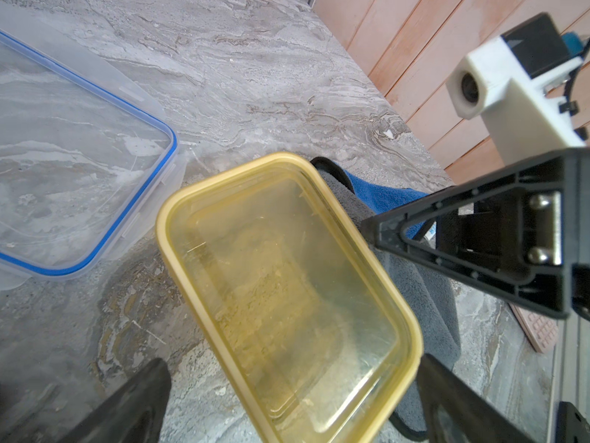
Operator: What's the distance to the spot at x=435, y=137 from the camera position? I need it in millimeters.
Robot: about 490 millimeters
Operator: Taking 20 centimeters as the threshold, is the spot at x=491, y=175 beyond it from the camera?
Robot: no
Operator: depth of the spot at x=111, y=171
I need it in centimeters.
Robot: about 20.3 centimeters
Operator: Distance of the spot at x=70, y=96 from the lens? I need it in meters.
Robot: about 0.216 meters
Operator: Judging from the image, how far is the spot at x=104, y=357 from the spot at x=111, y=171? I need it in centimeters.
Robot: about 13.1 centimeters
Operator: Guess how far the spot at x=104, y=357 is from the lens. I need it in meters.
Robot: about 0.155 meters
